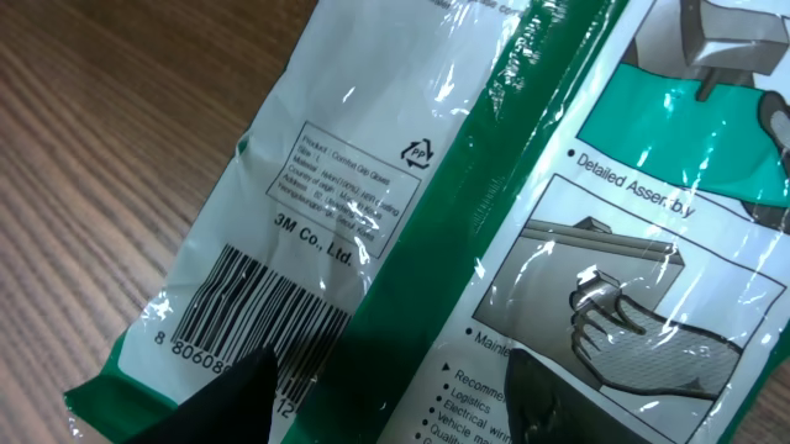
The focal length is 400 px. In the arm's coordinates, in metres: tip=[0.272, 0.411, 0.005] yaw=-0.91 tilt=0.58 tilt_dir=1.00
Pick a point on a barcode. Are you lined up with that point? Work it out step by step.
Barcode: at (251, 312)
Going straight down, the gripper lands at: (390, 367)
Offset right in the picture ~ -0.036 m
Offset up in the picture ~ 0.012 m
Picture right, in the arm's axes = (cos(yaw), sin(yaw)) = (cos(-0.91), sin(-0.91)) = (0.614, -0.790)
Picture up, in the arm's axes = (-sin(yaw), cos(yaw)) = (0.790, 0.614)
Move = offset right * picture right + offset up * picture up = -0.036 * (0.614, -0.790) + 0.012 * (0.790, 0.614) = (-0.013, 0.036) m
Target = tip + move = (0.272, 0.411) + (-0.013, 0.036) = (0.259, 0.447) m
Distance to move = sqrt((-0.013)**2 + 0.036**2) = 0.038 m
Lined up (within 0.02 m)? 0.038 >= 0.02, so no
